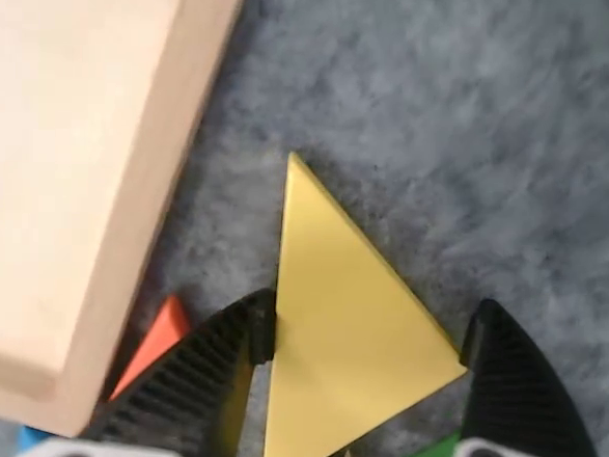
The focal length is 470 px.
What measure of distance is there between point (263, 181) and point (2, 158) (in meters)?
0.06

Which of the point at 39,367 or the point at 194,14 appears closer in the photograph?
the point at 194,14

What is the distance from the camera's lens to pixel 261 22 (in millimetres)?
94

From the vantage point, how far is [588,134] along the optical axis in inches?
4.06

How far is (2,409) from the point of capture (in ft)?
0.40

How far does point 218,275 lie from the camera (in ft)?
0.38

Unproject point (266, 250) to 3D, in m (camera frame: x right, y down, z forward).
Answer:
(-0.009, 0.005, 0.113)

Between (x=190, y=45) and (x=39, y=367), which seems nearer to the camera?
(x=190, y=45)

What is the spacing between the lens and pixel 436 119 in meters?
0.10

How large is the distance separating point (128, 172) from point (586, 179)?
4.00 inches

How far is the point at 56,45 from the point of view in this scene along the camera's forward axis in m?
0.09

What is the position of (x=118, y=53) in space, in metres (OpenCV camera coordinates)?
(-0.037, -0.035, 0.095)

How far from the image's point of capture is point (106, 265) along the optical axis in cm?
10.9

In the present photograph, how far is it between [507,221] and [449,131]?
2.6 cm

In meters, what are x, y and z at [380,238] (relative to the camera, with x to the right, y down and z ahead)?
(0.018, 0.002, 0.112)

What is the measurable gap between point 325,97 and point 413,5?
0.02 meters

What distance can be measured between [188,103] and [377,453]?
11.0 cm

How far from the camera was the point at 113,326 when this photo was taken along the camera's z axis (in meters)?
0.11

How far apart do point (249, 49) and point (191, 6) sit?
0.01m

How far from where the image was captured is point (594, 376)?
128 millimetres
